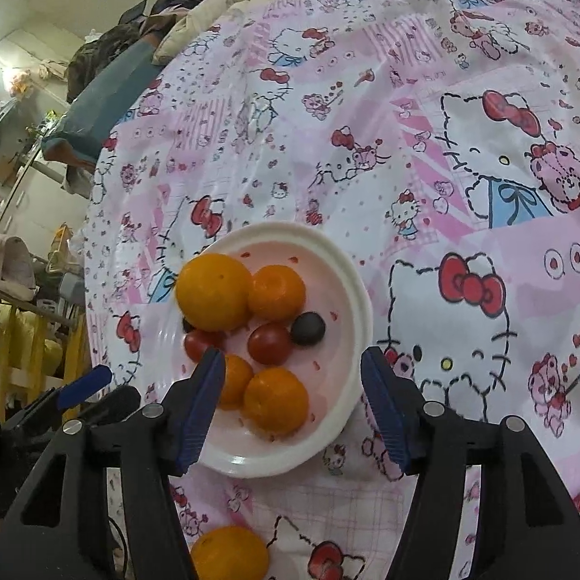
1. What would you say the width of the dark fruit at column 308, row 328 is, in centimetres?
Looks like 2.4 cm.
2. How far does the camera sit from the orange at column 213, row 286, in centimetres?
I'd say 21.1 cm.
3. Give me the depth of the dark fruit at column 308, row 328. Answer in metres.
About 0.198 m from the camera.
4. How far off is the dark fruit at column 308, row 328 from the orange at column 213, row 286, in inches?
Close to 3.0 in.
